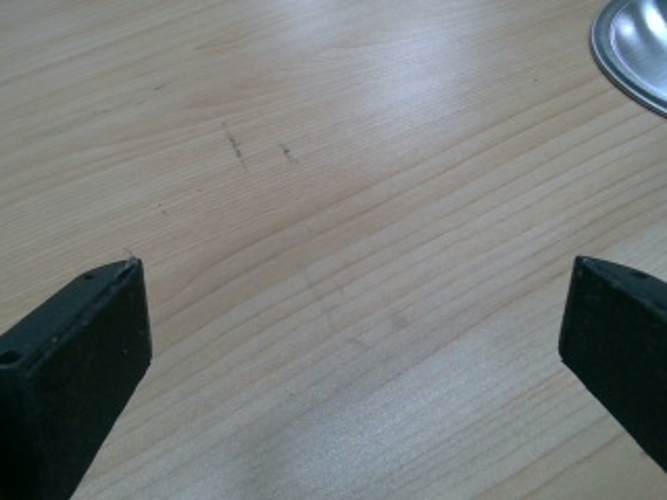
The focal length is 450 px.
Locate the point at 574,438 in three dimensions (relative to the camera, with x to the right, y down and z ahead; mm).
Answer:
(72, 56, 139)

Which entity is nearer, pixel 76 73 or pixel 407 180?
pixel 407 180

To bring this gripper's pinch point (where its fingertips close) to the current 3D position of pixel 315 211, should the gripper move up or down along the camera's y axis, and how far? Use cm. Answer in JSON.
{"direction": "up", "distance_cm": 2.4}

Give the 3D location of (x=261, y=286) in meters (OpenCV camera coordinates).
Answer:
(-0.029, 0.014, 0.178)

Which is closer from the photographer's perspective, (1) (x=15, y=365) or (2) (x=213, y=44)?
(1) (x=15, y=365)

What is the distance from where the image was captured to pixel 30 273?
19.0 cm

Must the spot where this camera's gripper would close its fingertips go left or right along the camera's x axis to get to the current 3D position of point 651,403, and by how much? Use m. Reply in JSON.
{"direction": "right", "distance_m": 0.050}

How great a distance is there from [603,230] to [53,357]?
0.188 metres

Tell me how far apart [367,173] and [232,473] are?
13.3cm

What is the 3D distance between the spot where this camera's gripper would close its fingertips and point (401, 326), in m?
0.058

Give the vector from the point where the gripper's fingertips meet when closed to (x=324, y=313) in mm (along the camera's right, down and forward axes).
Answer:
(-6, 16, 55)

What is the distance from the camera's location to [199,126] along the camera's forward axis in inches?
9.29

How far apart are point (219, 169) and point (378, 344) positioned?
11.5 centimetres

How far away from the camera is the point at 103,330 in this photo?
7.6 cm

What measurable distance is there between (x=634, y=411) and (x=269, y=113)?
0.204 m

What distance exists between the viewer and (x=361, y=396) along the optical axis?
15.0 centimetres

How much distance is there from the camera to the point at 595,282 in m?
0.089

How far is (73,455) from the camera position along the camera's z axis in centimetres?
6.8

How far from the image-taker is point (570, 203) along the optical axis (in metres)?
0.190

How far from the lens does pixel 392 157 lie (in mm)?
211

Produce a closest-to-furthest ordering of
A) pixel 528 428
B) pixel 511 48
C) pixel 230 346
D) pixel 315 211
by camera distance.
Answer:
pixel 528 428 → pixel 230 346 → pixel 315 211 → pixel 511 48

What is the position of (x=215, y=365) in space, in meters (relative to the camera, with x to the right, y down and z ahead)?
(-0.042, 0.042, 0.160)

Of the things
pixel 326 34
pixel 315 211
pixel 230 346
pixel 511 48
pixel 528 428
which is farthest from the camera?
pixel 326 34

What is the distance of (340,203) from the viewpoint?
19.8 cm

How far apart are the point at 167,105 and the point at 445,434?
0.216 metres

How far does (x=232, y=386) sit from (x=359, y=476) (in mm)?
51

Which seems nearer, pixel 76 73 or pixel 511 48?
pixel 511 48
